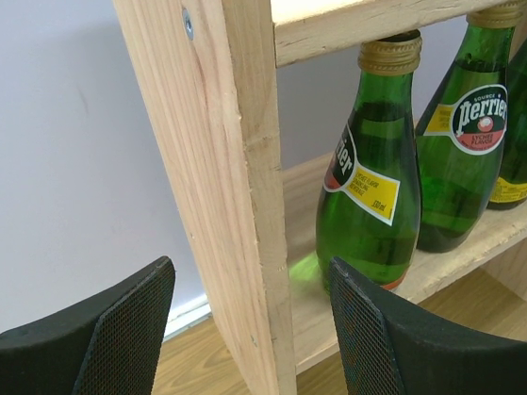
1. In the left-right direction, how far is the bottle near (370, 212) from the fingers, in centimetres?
right by 6.6 cm
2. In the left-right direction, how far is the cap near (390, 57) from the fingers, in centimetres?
right by 6.4 cm
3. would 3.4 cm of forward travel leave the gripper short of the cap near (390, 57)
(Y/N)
Y
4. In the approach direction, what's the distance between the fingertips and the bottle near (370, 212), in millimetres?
56 mm
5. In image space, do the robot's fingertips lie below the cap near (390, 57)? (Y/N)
Y
